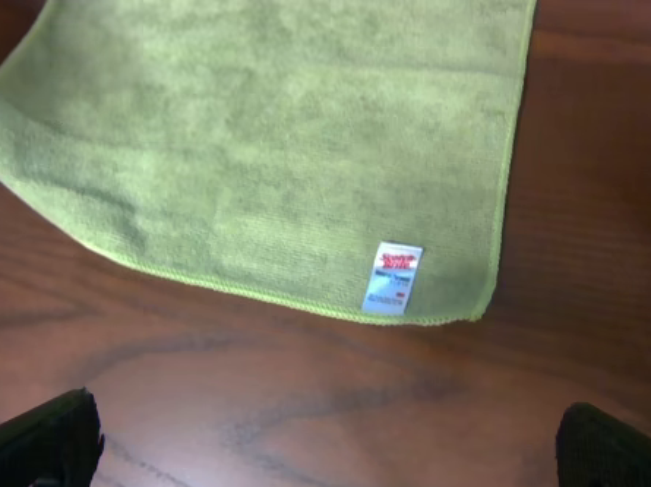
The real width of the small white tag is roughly 20 mm.
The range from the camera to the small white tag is 236 mm.
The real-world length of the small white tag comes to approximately 36 mm.
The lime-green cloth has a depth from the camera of 267 mm.
